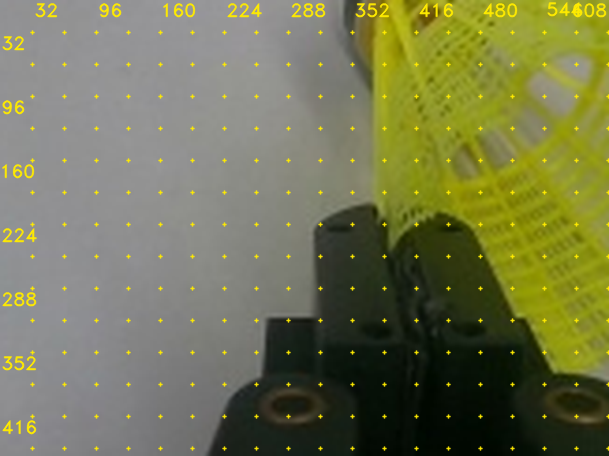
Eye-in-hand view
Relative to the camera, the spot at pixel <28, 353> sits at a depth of 12 cm.
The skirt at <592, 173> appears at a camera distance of 13 cm.
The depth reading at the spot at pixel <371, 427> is 8 cm.
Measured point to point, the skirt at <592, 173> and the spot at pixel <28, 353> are 9 cm apart.
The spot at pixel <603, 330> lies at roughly 11 cm from the camera.
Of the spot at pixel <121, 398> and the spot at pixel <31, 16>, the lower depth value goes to the spot at pixel <121, 398>.
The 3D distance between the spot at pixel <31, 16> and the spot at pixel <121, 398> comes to 8 cm.
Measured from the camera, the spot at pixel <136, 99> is 15 cm away.
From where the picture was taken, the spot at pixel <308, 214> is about 14 cm away.
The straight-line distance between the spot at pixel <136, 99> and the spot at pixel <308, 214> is 4 cm.
